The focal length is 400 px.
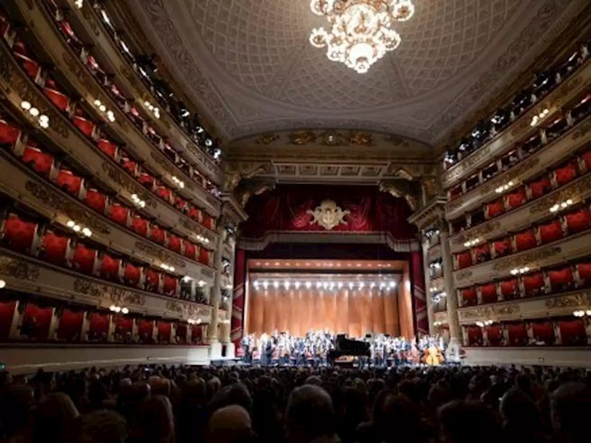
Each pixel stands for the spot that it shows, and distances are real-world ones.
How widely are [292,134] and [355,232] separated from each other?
714 cm

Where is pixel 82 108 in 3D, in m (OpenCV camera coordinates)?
(-6.19, -3.29, 11.70)

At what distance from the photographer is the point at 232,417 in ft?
6.75

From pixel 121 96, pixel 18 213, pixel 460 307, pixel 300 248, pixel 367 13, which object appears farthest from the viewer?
pixel 300 248

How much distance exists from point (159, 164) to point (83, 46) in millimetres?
4970

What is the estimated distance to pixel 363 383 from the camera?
526cm

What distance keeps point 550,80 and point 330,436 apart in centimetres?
1655

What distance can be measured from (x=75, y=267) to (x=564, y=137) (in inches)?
625

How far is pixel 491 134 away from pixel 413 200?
6.52 meters

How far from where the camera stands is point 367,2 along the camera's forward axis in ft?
37.4

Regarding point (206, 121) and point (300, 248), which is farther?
point (300, 248)

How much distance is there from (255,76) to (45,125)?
388 inches

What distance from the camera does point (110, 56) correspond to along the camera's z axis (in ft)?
41.8

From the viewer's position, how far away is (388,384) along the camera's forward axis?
6.02 metres

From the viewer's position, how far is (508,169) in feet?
53.8

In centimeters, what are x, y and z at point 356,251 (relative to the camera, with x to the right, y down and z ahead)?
(395, 195, 2594)

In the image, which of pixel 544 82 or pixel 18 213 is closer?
pixel 18 213

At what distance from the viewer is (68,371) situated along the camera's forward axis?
9969mm

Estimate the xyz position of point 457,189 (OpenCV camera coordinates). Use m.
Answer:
(8.25, -1.61, 20.44)

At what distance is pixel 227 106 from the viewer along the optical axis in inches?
762

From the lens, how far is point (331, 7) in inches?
463

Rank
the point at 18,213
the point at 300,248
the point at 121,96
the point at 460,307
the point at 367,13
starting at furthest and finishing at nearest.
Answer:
the point at 300,248, the point at 460,307, the point at 121,96, the point at 367,13, the point at 18,213

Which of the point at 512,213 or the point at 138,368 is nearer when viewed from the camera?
the point at 138,368
